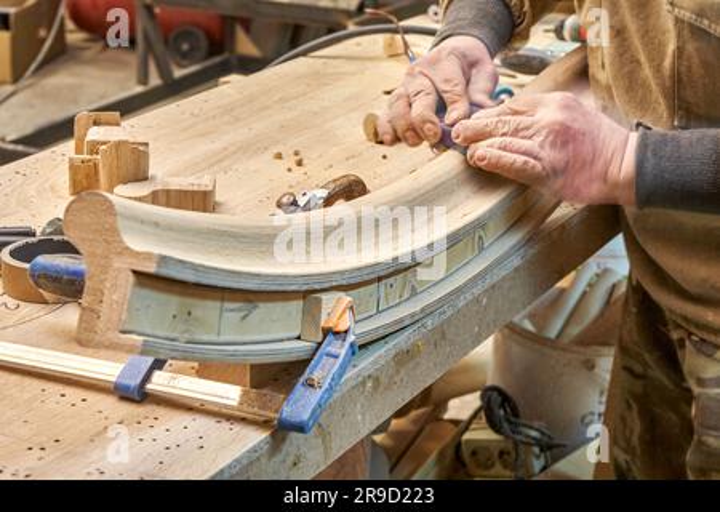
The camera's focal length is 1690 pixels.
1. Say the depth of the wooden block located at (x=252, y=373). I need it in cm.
Approximately 160.3 centimeters.
